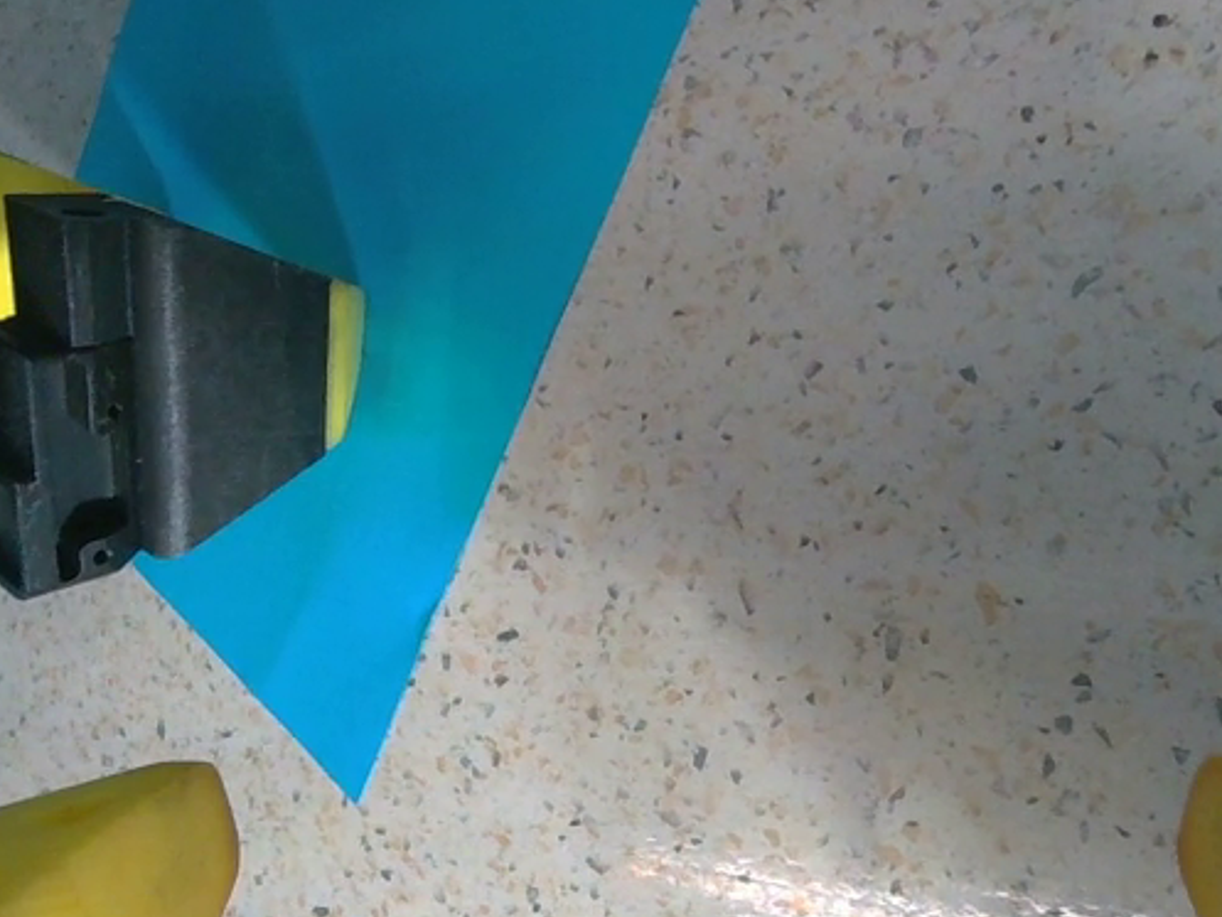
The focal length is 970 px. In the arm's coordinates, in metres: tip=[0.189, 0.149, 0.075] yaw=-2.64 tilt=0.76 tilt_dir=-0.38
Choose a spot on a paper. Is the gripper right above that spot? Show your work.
Paper: at (387, 62)
Spot straight below the gripper: (922, 709)
Error right in the picture ≈ -0.120 m
Error up in the picture ≈ 0.137 m
Picture right, in the arm's axes = (cos(yaw), sin(yaw)) = (cos(-2.64), sin(-2.64)) = (-0.877, -0.481)
Picture up, in the arm's axes = (-sin(yaw), cos(yaw)) = (0.481, -0.877)
Move = error right × picture right + error up × picture up = -0.120 × (-0.877, -0.481) + 0.137 × (0.481, -0.877) = (0.171, -0.062) m
Target = tip + move = (0.189, 0.149) + (0.171, -0.062) = (0.360, 0.087) m
Length of the move = √(0.171² + (-0.062)²) = 0.182 m
Lined up (within 0.02 m)? 0.182 ≥ 0.02, so no
